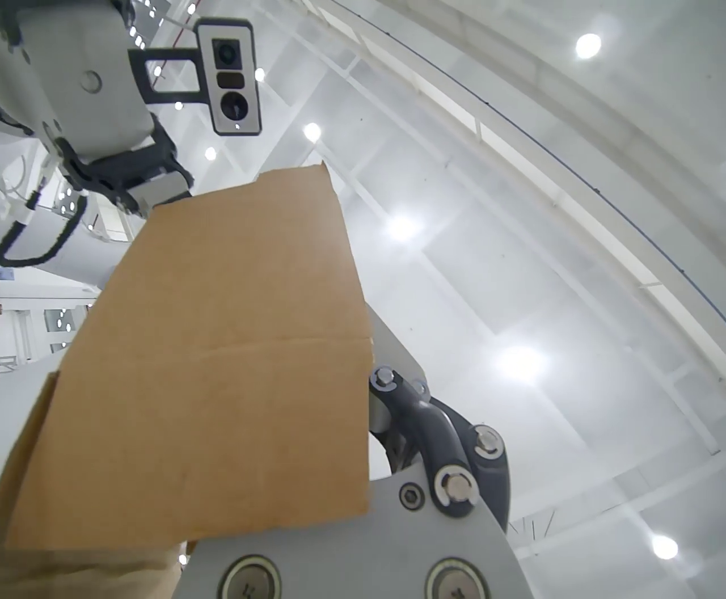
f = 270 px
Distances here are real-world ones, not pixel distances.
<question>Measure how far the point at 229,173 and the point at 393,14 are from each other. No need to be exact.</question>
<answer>6.0 m</answer>
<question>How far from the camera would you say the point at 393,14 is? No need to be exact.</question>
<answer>5.6 m</answer>
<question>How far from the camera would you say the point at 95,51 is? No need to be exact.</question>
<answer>0.1 m</answer>
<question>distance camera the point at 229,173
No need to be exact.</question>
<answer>8.3 m</answer>
